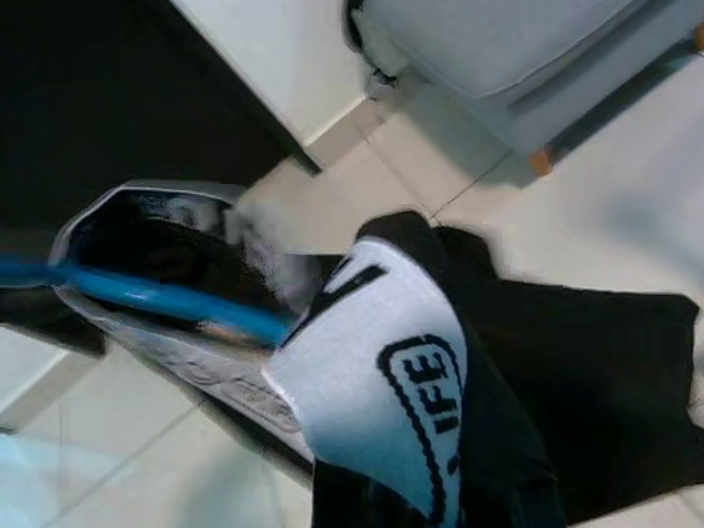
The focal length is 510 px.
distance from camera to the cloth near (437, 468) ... 2.5 inches.
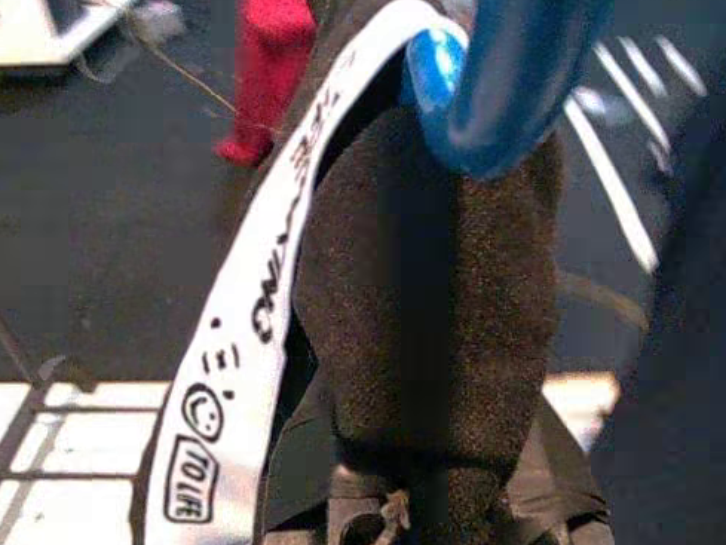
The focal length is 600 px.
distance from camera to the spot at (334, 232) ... 2.8 inches.
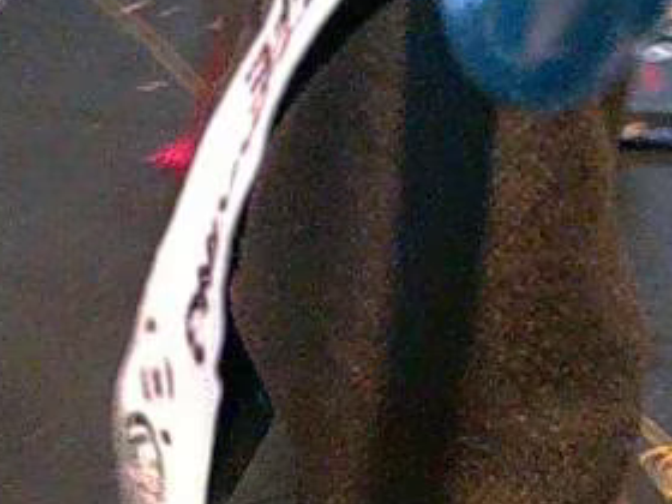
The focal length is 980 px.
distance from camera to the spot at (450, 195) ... 2.7 inches.
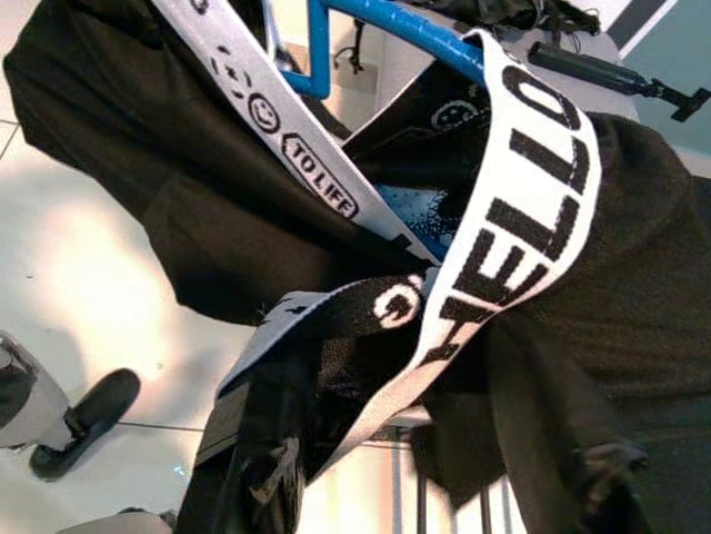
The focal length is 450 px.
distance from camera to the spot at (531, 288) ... 3.4 inches.
